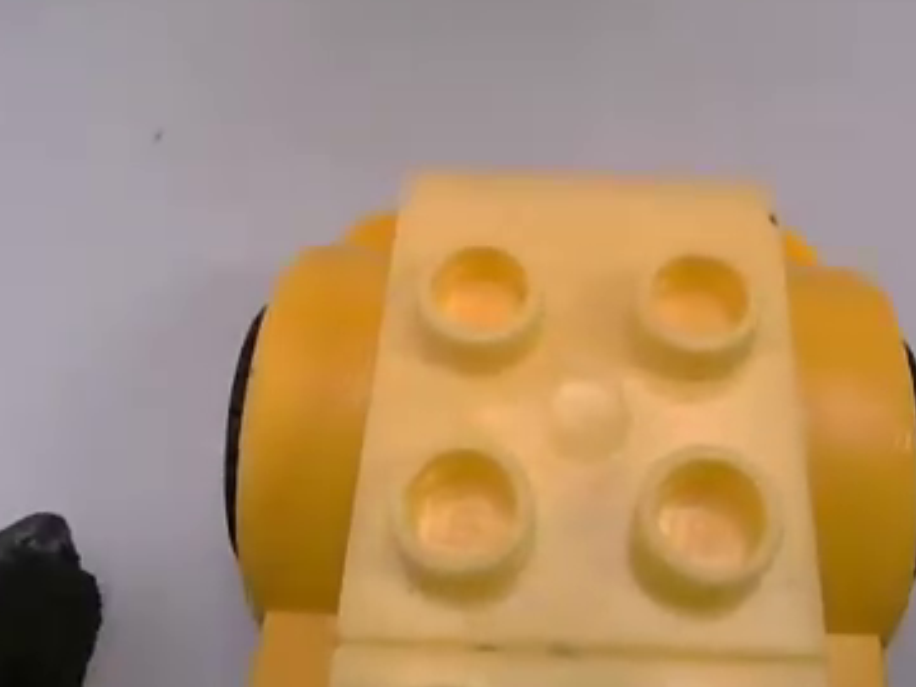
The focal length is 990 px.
(1) Give me the fingertip distance to the pale yellow block located at [587, 338].
A) 0.057 meters
B) 0.103 meters
C) 0.032 meters
D) 0.018 meters
Solution: C
